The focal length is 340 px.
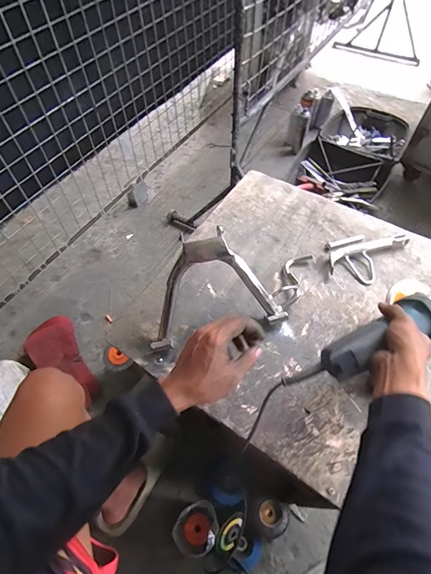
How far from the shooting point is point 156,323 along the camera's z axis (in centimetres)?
67.2

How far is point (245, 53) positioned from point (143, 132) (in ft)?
2.131

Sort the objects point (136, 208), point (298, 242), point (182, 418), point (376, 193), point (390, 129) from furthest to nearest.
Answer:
point (390, 129)
point (136, 208)
point (376, 193)
point (182, 418)
point (298, 242)

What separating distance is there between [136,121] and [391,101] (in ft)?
5.368

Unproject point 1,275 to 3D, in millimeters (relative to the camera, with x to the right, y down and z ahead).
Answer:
(-675, -36, 1071)

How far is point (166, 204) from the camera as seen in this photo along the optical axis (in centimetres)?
148.1

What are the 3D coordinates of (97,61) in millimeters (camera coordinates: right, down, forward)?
(-350, -670, 1006)

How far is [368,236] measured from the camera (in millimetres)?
798

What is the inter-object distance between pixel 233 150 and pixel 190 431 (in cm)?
83.8

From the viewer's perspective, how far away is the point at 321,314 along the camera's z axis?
678mm

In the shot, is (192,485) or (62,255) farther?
(62,255)

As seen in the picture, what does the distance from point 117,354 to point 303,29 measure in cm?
115.7

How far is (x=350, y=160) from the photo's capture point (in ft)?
4.776

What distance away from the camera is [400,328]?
1.518 feet

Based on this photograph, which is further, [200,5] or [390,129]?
[390,129]

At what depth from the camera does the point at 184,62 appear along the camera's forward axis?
137.6cm

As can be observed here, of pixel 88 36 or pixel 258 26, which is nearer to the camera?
pixel 258 26

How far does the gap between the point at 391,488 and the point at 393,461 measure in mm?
28

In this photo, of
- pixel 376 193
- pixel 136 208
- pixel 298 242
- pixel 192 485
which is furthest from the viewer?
pixel 136 208

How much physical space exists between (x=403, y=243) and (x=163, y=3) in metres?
1.151

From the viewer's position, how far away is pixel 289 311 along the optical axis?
26.65 inches

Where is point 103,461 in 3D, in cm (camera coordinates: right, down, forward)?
(-12.3, 19.2, 37.3)

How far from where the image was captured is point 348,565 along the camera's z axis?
27.7 cm
